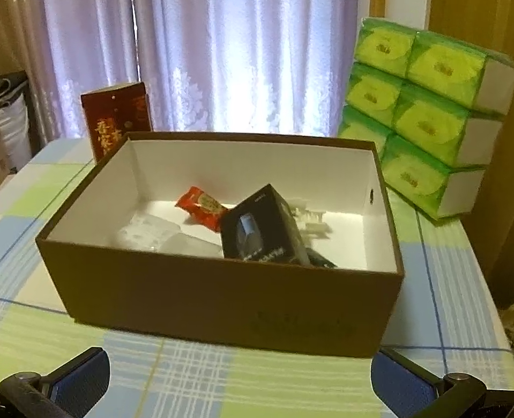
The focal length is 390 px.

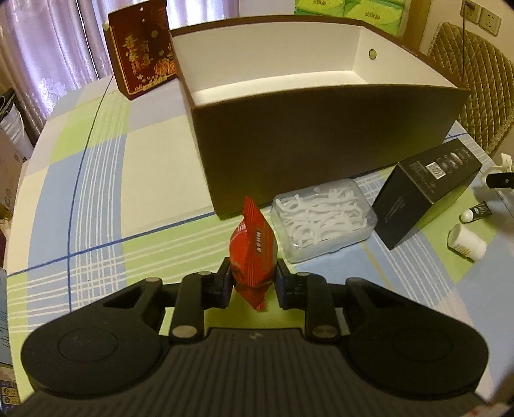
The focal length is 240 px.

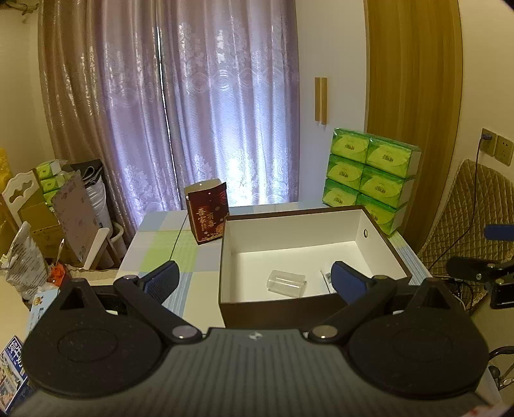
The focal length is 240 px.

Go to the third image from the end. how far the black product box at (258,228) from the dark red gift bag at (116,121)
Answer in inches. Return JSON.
{"answer_in": 12.1}

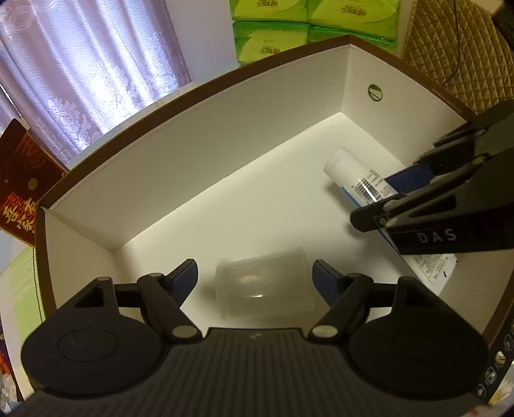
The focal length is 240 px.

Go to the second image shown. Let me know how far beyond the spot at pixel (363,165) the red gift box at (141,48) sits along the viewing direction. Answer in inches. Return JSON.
{"answer_in": 2.0}

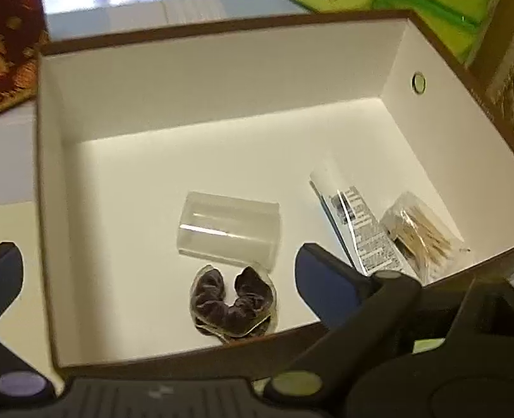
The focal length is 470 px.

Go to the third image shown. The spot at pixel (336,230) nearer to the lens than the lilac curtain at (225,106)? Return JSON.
{"answer": true}

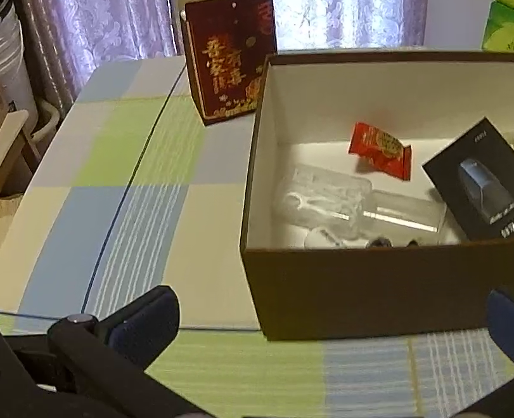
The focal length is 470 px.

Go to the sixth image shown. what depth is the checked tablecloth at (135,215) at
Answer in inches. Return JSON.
{"answer_in": 19.2}

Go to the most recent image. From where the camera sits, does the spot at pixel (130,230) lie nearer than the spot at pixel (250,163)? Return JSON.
{"answer": false}

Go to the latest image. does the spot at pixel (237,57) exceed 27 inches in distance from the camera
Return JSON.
{"answer": false}

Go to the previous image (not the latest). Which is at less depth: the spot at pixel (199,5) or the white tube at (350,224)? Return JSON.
{"answer": "white tube at (350,224)"}

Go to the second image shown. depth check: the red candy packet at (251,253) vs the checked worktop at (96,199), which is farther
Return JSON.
{"answer": "checked worktop"}

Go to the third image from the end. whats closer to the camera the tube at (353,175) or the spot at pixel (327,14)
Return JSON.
{"answer": "tube at (353,175)"}

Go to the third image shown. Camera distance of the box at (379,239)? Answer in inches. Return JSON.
{"answer_in": 18.5}

